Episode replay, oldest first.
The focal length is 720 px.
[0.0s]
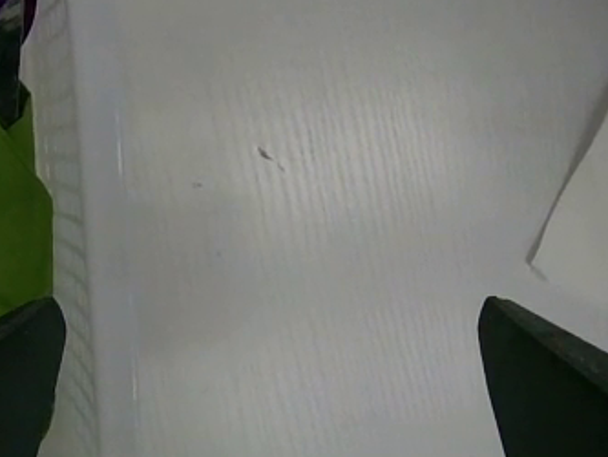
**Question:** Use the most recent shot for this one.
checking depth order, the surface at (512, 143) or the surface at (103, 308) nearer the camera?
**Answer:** surface at (103, 308)

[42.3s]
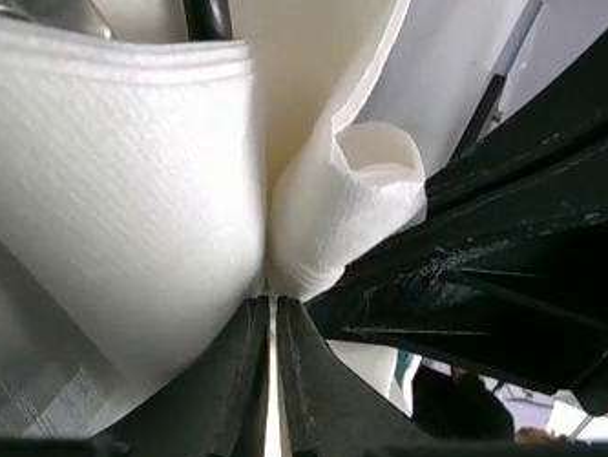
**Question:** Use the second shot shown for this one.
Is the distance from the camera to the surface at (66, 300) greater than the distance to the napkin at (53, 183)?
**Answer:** Yes.

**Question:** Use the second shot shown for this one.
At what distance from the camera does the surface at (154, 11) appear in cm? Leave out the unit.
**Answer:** 10.6

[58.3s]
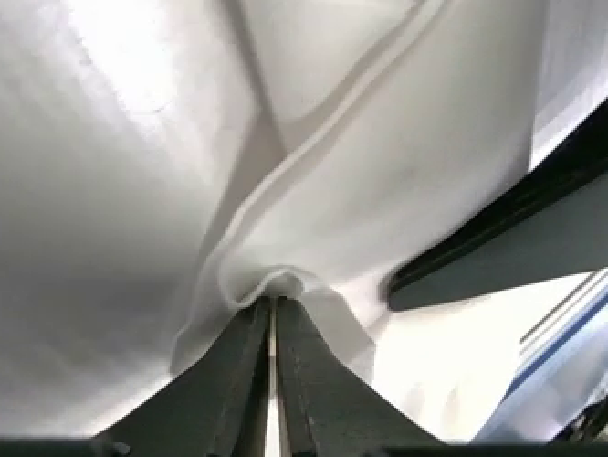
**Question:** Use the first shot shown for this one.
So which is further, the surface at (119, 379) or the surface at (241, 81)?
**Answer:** surface at (241, 81)

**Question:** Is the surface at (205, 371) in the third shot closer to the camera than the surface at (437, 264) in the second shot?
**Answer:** Yes.

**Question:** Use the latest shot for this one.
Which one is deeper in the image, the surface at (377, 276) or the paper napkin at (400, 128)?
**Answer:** surface at (377, 276)

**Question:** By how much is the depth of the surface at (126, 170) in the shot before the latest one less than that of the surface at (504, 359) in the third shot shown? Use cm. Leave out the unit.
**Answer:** 14.3

